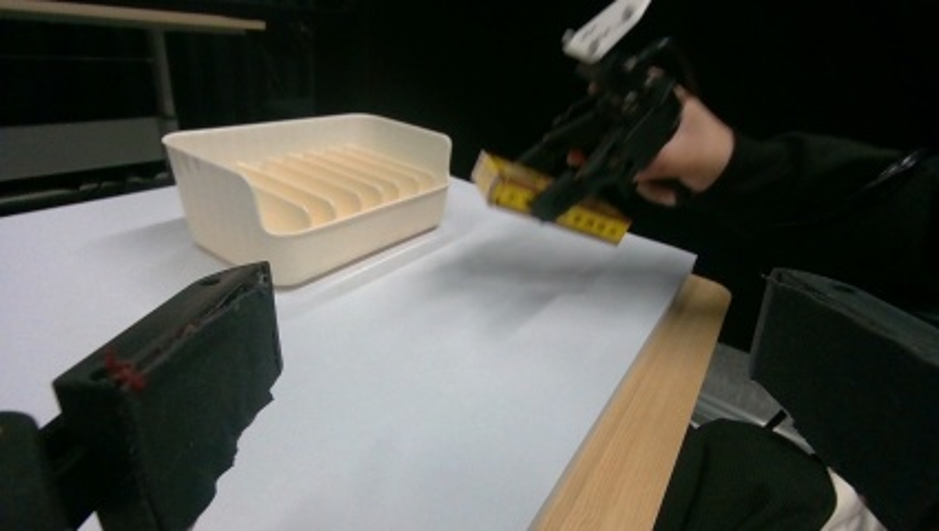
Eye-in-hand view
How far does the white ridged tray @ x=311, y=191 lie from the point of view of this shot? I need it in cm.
The camera is 39.0 cm from the white ridged tray @ x=311, y=191.
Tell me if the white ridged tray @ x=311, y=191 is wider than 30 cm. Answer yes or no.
no
